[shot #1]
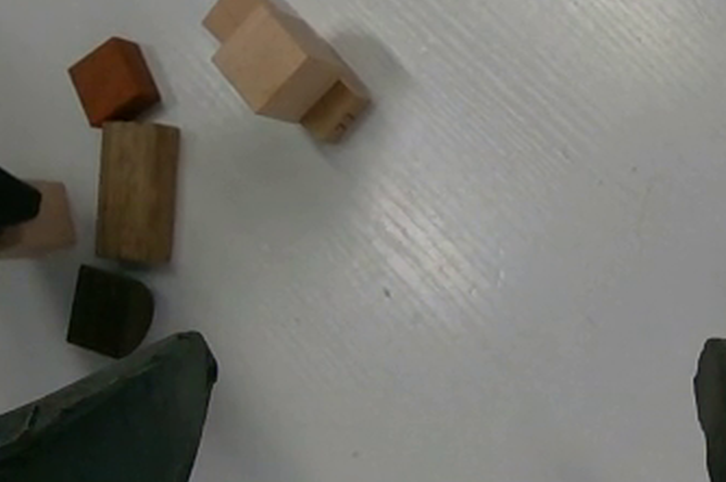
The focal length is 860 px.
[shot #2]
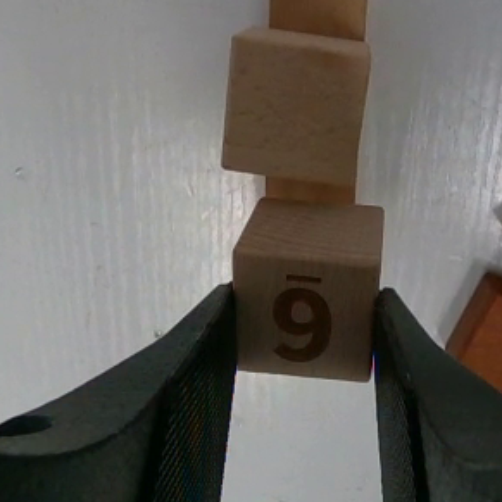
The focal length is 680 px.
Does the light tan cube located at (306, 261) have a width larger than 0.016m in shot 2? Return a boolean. true
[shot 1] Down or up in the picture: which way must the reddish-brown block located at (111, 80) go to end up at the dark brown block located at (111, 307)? down
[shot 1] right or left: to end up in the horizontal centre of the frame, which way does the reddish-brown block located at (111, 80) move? right
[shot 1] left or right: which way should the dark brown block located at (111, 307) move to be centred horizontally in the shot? right
